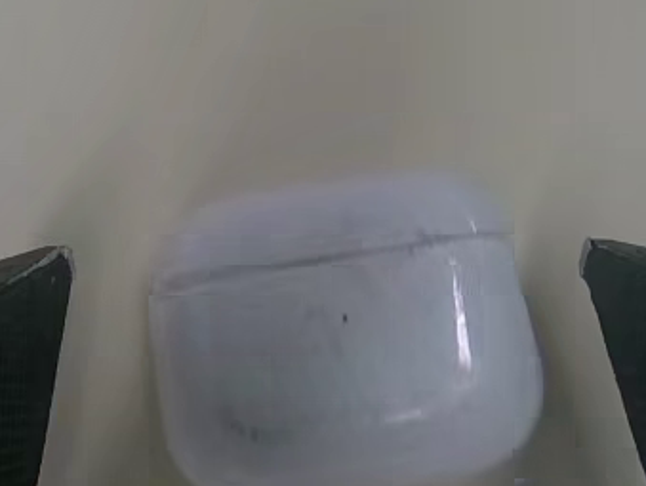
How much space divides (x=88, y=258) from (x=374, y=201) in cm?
4.1

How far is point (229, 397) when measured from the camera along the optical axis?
9.1 centimetres

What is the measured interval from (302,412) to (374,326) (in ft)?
0.04

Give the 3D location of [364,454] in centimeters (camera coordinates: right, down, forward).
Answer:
(0.5, 2.6, 9.2)

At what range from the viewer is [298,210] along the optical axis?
101 mm

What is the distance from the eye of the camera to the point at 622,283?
0.303 ft

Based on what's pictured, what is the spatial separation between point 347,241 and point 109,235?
0.116 ft

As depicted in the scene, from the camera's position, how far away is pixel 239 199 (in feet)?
0.35

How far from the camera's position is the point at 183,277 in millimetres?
98

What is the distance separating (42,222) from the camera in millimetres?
107

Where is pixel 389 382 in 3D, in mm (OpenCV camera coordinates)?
(8, 17, 91)

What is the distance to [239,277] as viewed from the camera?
95 millimetres

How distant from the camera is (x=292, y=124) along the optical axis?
0.11 metres

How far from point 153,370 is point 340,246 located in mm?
29

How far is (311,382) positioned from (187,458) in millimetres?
19

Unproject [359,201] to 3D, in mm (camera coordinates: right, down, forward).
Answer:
(5, -6, 101)

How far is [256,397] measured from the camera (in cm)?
9.1
